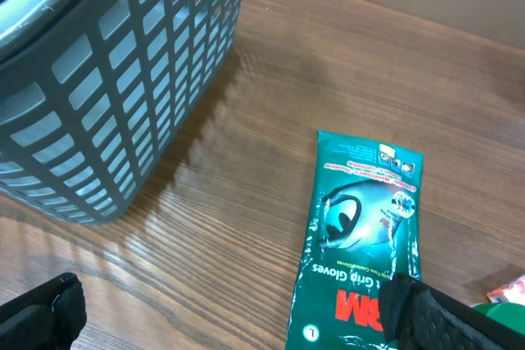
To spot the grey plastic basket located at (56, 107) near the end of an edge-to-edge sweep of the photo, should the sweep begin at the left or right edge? Right
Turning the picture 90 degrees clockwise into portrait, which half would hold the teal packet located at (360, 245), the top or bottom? Bottom
